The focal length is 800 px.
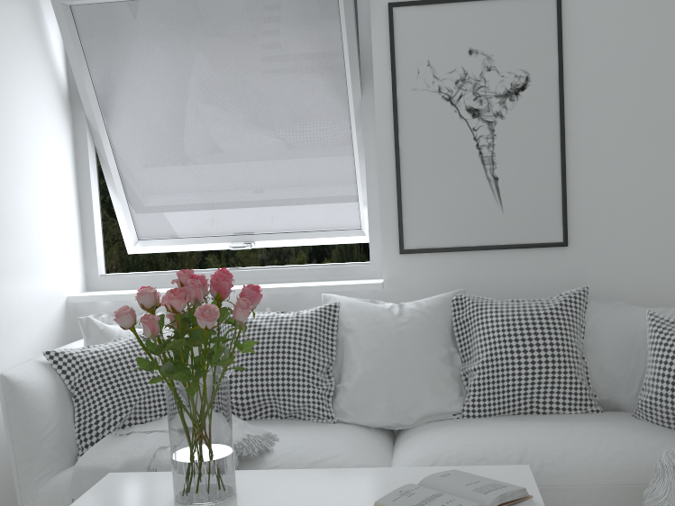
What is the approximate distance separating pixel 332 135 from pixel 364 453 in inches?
65.2

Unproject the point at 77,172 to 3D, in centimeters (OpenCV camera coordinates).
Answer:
(-122, -38, 379)

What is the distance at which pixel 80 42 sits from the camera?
3.61 m

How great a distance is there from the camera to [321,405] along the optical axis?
296cm

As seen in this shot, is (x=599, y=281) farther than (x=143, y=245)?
No

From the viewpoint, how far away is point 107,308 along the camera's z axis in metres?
3.67

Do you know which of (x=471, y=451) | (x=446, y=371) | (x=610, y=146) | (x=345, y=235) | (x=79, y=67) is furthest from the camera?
(x=345, y=235)

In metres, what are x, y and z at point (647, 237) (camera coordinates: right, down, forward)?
(1.32, -0.07, 3.38)

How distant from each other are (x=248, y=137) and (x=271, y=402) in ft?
4.47

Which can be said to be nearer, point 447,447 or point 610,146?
point 447,447

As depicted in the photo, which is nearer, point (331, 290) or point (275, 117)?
point (331, 290)

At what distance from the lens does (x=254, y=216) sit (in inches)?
159

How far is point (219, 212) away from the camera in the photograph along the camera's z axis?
4.05m

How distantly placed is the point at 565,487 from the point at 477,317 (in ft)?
2.66

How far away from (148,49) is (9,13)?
586 mm

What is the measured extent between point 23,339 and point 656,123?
275 cm

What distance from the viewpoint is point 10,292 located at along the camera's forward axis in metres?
3.14

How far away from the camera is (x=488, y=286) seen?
3.47 meters

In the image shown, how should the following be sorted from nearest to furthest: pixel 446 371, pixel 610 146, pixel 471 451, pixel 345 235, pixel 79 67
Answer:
1. pixel 471 451
2. pixel 446 371
3. pixel 610 146
4. pixel 79 67
5. pixel 345 235

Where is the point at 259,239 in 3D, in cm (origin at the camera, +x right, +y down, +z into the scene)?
(-40, -7, 409)

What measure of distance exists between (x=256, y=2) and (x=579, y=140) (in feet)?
4.90

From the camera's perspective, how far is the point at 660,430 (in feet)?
8.61

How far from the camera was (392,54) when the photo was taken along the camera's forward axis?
3.45 m
